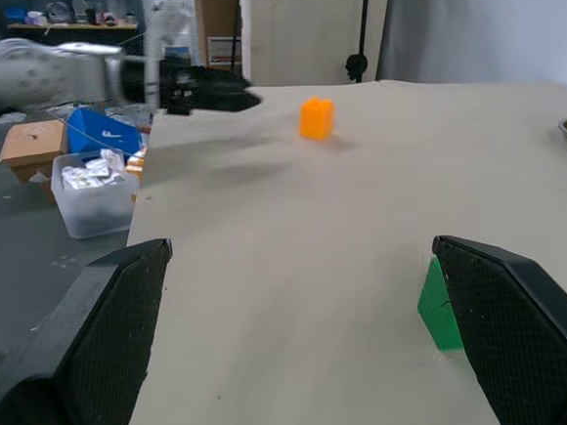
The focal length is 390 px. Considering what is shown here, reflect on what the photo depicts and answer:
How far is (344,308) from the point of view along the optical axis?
9.24 inches

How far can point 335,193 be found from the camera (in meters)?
0.365

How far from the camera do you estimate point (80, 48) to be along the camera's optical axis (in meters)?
0.374

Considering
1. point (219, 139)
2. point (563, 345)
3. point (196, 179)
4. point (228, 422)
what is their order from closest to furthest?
point (563, 345)
point (228, 422)
point (196, 179)
point (219, 139)

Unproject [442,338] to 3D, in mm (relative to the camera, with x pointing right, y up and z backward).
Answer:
(86, -68, -206)

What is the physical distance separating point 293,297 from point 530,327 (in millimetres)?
184

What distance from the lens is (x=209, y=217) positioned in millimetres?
327

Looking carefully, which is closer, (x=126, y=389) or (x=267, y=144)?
(x=126, y=389)

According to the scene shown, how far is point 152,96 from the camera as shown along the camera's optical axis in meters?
0.378

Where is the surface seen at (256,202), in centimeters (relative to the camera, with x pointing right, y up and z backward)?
(-2.4, 0.9, -34.7)

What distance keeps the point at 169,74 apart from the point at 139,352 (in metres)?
0.349

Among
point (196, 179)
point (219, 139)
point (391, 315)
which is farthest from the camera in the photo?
point (219, 139)

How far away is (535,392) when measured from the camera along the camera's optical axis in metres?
0.065

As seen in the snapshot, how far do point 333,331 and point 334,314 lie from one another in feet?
0.044

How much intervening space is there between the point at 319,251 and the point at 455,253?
0.633ft

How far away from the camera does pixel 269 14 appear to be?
3.911ft

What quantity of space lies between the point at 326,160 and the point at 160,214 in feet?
0.640

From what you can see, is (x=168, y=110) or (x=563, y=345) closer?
(x=563, y=345)

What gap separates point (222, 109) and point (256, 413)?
30.9 centimetres

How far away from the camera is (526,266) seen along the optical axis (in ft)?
0.243

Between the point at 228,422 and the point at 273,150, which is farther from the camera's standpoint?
the point at 273,150

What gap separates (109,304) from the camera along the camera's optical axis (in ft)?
0.222

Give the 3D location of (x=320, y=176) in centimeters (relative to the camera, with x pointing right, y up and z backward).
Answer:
(3.7, 3.8, -39.8)
